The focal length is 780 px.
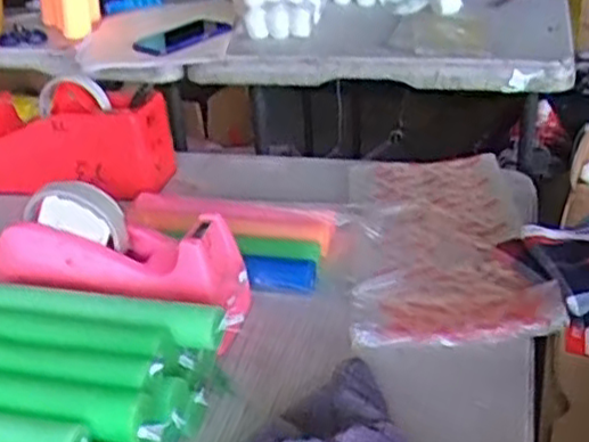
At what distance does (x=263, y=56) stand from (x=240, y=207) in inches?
21.80

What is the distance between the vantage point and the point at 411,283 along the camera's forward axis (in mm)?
634

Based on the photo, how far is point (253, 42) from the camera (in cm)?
121.5

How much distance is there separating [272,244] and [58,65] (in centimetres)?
71.6

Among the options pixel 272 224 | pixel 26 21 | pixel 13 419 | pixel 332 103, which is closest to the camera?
pixel 13 419

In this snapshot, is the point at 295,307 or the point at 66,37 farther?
the point at 66,37

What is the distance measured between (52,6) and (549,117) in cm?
86.6

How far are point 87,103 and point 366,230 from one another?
0.334m

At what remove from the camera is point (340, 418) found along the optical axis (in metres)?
0.484

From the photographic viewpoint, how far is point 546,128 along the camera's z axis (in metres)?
1.369

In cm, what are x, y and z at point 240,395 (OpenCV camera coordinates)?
(-3.7, 12.2, 54.6)

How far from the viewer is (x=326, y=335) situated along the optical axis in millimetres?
581

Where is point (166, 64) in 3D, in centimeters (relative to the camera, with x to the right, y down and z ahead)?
(-19.8, -24.4, 121.5)

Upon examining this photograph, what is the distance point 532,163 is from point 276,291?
101.5 centimetres

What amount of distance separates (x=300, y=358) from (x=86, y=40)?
0.832 metres

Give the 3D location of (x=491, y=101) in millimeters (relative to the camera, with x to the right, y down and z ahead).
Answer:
(308, -186, 1222)

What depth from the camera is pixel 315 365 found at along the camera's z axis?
558 millimetres

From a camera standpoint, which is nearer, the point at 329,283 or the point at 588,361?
the point at 588,361

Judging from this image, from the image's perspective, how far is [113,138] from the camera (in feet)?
2.550

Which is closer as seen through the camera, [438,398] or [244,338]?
[438,398]

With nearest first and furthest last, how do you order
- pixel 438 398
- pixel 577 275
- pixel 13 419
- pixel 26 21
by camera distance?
pixel 13 419 < pixel 438 398 < pixel 577 275 < pixel 26 21

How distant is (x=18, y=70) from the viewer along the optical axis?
4.154 feet

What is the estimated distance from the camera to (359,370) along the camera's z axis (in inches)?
19.98
